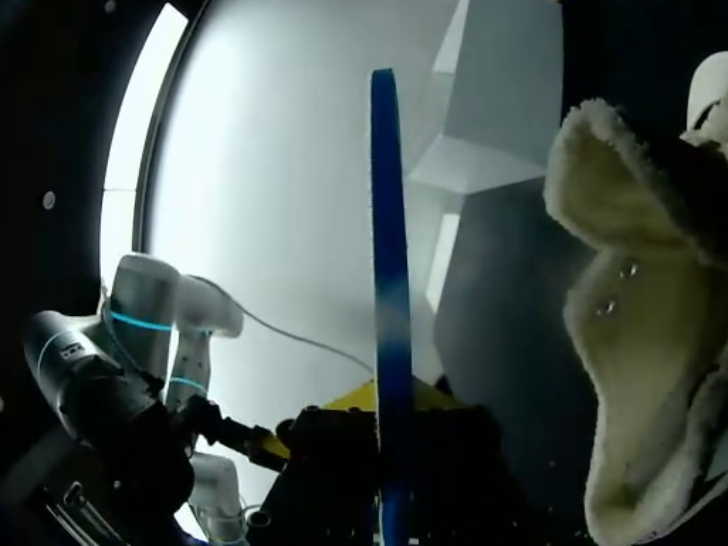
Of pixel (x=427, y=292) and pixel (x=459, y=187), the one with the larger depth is pixel (x=427, y=292).
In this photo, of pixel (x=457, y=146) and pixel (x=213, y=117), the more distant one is pixel (x=213, y=117).
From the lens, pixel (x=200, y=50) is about 140 cm away.
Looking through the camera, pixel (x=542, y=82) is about 26 cm away.
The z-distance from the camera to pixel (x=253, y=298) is 170 cm.
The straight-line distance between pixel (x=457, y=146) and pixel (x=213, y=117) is 177 cm.
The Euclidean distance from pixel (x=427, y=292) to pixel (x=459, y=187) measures 110 cm.
